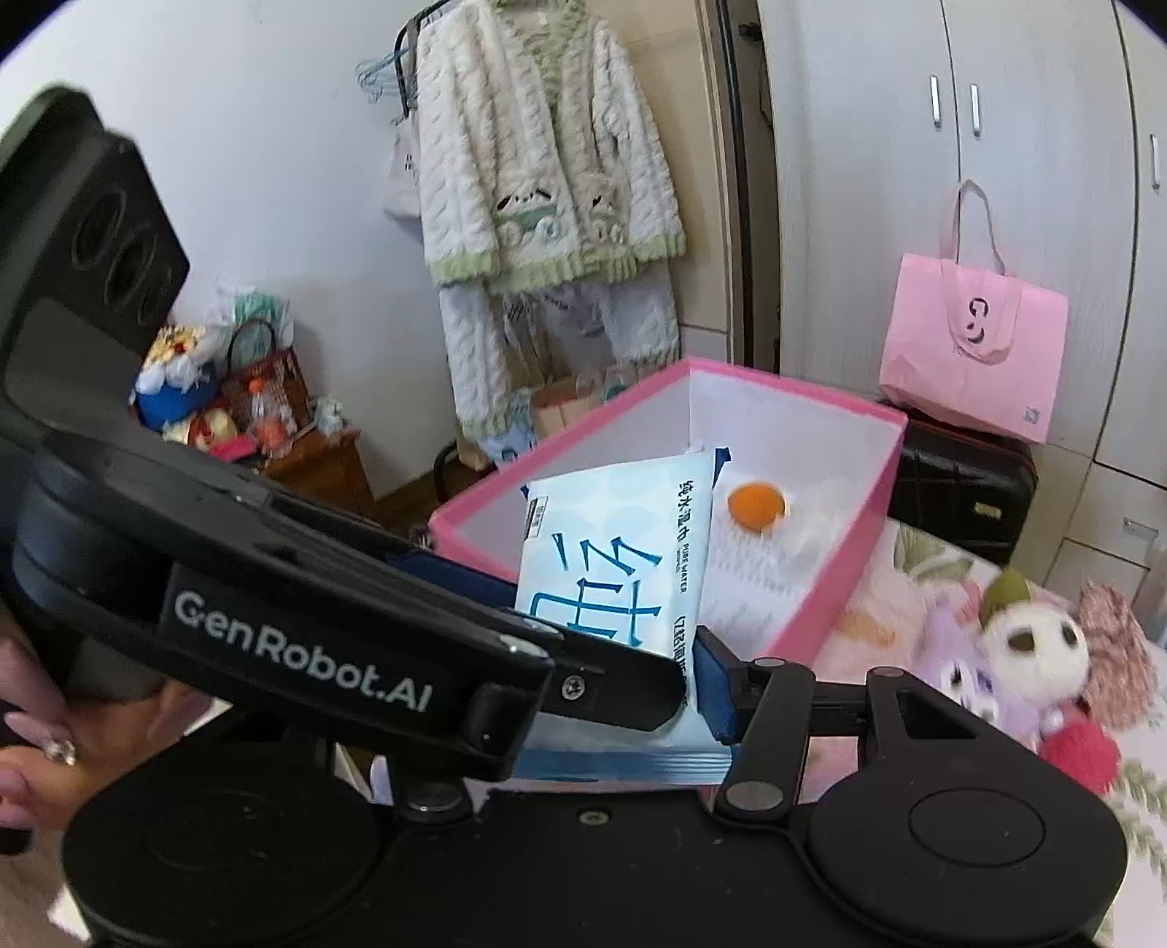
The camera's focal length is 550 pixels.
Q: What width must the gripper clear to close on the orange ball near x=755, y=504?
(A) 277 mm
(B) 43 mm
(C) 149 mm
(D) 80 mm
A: B
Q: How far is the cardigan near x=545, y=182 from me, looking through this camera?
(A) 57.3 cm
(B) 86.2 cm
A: B
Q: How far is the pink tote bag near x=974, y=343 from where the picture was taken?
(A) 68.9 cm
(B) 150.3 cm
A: A
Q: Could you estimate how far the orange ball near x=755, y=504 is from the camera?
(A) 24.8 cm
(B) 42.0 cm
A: B
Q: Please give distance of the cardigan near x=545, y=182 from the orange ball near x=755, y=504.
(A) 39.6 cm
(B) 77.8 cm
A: B
